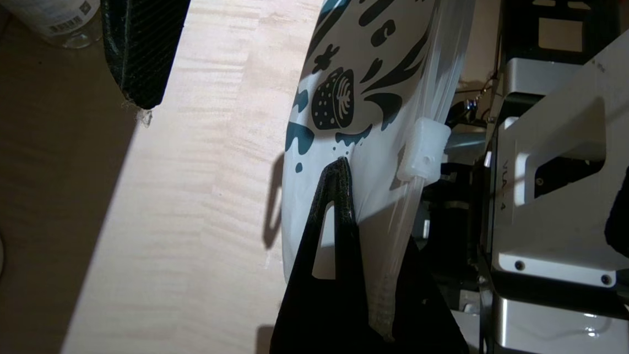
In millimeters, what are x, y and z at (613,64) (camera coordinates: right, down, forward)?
(226, -85, 267)

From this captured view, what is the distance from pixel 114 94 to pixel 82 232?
0.395ft

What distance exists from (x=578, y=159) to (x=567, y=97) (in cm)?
16.6

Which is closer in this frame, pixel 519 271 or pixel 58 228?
pixel 58 228

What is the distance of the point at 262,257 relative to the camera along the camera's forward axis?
0.28m

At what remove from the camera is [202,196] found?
29.1cm

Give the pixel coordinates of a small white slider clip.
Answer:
[424, 156]

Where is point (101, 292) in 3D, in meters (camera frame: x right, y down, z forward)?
(-0.162, 0.088, 0.271)

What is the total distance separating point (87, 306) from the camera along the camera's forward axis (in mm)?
268

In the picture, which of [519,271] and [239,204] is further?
[519,271]

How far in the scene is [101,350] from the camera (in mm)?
260

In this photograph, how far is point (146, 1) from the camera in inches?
2.83

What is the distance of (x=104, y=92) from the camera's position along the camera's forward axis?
1.041ft

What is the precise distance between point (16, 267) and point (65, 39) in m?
0.19

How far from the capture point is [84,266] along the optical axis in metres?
0.28

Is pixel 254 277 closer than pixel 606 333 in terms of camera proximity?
Yes

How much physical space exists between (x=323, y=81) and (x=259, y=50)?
0.20 m

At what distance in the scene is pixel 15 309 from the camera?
0.27 metres
